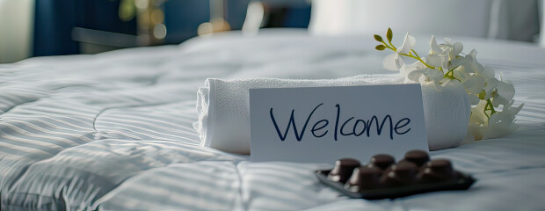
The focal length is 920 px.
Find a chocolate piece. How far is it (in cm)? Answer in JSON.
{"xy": [437, 171], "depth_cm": 75.8}
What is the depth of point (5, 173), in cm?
88.5
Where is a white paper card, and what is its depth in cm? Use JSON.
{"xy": [336, 122], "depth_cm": 88.5}
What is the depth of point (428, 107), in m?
0.92
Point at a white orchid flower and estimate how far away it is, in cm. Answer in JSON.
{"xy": [462, 75], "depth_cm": 93.6}
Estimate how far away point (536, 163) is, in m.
0.84
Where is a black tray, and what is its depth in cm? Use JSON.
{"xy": [400, 191], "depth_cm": 75.2}
